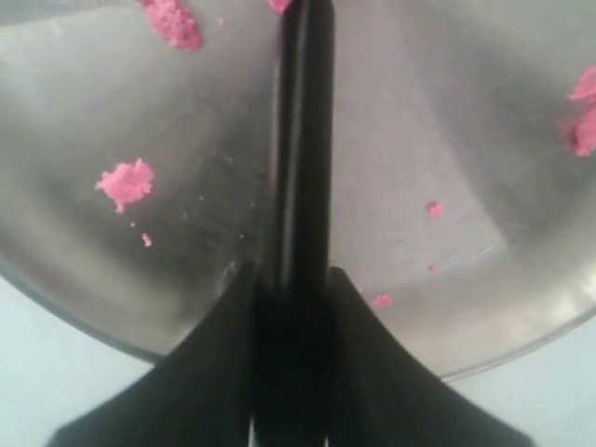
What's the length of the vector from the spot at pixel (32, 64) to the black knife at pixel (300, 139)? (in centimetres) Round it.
Approximately 7 centimeters
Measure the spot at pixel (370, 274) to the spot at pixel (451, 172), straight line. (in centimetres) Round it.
Approximately 4 centimeters
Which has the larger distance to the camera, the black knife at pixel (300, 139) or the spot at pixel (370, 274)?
The spot at pixel (370, 274)
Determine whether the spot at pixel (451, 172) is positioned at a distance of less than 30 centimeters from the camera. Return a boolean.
True
